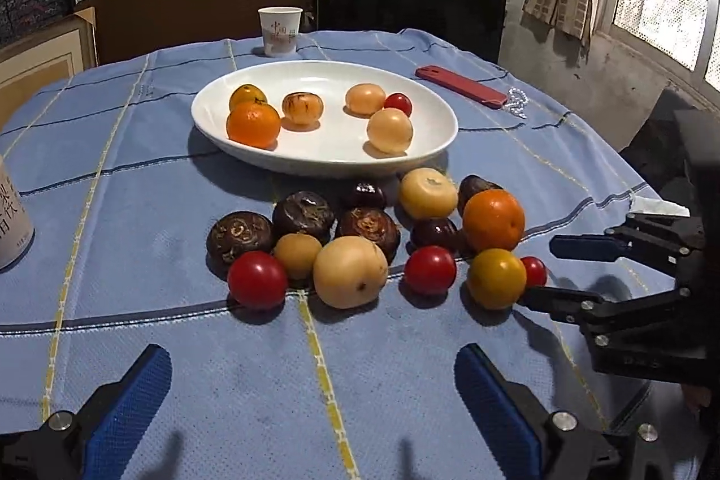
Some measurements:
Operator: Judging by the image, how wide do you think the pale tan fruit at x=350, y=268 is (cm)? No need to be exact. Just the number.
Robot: 4
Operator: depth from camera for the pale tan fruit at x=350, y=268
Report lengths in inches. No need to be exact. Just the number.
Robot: 7
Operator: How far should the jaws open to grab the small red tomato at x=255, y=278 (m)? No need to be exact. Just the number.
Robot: 0.03
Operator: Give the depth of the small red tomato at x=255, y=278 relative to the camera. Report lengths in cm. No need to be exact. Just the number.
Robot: 18
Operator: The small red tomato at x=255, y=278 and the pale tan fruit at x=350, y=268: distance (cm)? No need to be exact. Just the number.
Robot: 5
